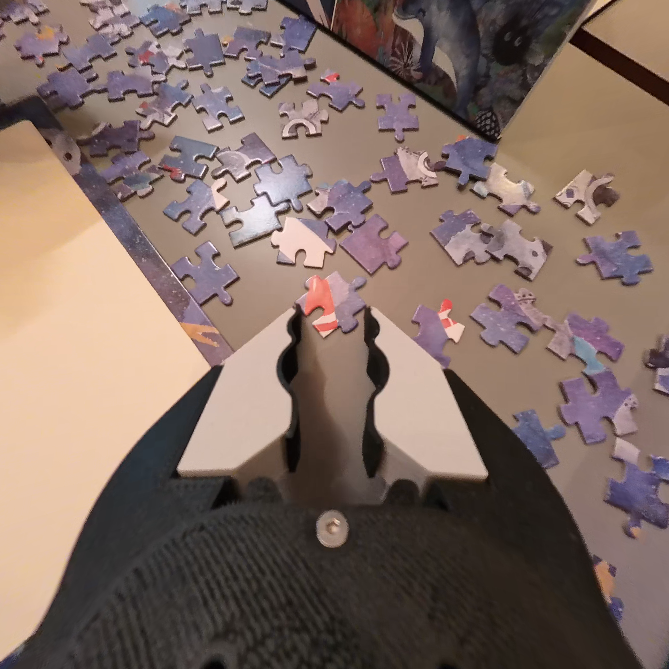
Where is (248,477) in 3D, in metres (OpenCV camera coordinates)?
(-0.019, 0.033, 0.064)

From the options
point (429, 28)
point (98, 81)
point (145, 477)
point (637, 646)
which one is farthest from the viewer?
point (98, 81)

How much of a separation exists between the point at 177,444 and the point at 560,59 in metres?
0.336

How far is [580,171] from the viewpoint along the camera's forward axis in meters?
0.180

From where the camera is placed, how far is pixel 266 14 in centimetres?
22.2

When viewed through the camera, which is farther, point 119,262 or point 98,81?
point 98,81

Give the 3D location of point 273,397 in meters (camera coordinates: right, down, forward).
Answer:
(-0.018, 0.018, 0.081)

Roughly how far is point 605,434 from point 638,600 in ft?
0.222

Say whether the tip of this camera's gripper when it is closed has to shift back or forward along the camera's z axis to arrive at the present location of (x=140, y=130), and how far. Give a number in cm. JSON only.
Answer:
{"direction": "forward", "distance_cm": 3.7}

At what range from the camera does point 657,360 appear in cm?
14.7

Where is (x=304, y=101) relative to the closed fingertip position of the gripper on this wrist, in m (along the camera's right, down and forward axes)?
(-0.021, -0.147, 0.043)

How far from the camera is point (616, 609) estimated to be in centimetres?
11.9

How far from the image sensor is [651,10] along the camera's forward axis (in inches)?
8.65

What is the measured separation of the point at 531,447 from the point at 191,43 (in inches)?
13.75

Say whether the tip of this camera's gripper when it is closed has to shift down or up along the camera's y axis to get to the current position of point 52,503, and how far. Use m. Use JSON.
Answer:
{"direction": "down", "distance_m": 0.093}

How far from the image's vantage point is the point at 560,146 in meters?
0.186

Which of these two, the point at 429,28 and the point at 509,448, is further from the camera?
the point at 429,28

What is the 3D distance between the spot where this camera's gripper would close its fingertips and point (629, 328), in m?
0.161

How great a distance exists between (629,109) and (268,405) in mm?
305

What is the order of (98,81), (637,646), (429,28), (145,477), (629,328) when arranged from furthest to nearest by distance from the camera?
(98,81) → (429,28) → (629,328) → (637,646) → (145,477)

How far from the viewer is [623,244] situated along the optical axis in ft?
0.541

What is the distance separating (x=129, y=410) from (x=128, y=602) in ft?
0.405

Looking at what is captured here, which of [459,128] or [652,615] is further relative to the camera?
[459,128]

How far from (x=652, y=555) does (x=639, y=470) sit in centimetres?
3.5

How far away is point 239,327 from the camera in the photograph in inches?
6.06

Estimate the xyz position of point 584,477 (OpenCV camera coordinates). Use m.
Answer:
(0.119, 0.068, 0.134)

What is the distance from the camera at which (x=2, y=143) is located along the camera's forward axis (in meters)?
0.186
